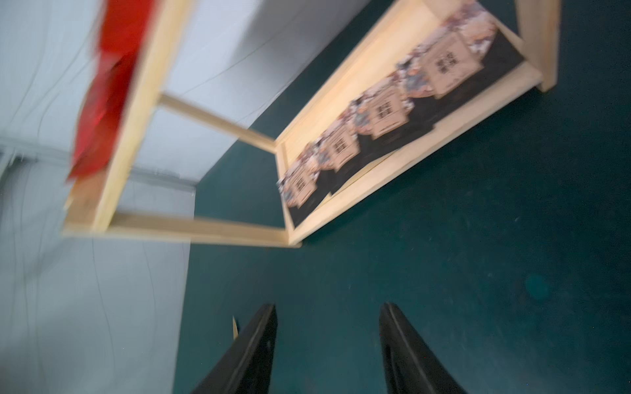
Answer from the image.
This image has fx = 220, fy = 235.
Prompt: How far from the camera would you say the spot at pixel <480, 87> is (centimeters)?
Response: 18.0cm

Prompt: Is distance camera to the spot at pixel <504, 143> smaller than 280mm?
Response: yes

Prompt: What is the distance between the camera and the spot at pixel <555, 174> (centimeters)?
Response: 15.5cm

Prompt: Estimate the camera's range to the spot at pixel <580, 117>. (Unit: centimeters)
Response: 15.2cm

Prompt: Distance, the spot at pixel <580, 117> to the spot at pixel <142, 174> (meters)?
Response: 0.882m

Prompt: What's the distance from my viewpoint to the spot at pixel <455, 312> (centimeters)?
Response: 17.7cm

